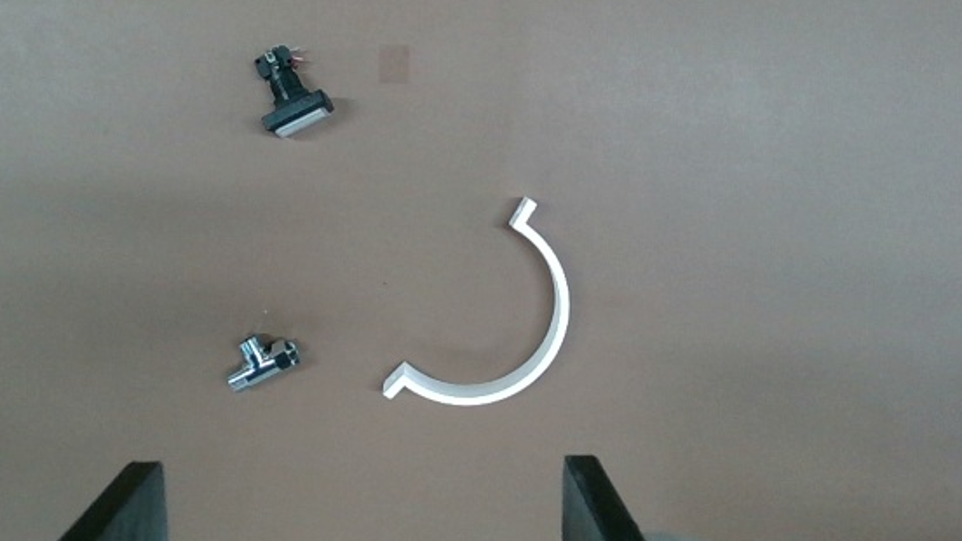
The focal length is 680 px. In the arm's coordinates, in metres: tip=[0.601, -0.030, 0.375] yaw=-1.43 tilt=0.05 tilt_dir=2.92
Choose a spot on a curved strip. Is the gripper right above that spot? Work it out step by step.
Curved strip: at (410, 377)
Going straight down, the gripper lands at: (405, 233)
Gap right in the picture ~ 0.002 m
Gap up in the picture ~ -0.115 m
Picture right, in the arm's axes = (cos(yaw), sin(yaw)) = (cos(-1.43), sin(-1.43)) = (0.140, -0.990)
Picture up, in the arm's axes = (-sin(yaw), cos(yaw)) = (0.990, 0.140)
Move = gap right * picture right + gap up * picture up = 0.002 * (0.140, -0.990) + (-0.115) * (0.990, 0.140) = (-0.114, -0.018) m
New position = tip + move = (0.601, -0.030) + (-0.114, -0.018) = (0.487, -0.048) m
Length of the move = sqrt((-0.114)**2 + (-0.018)**2) = 0.115 m
Lined up (within 0.02 m)? 0.115 >= 0.02, so no
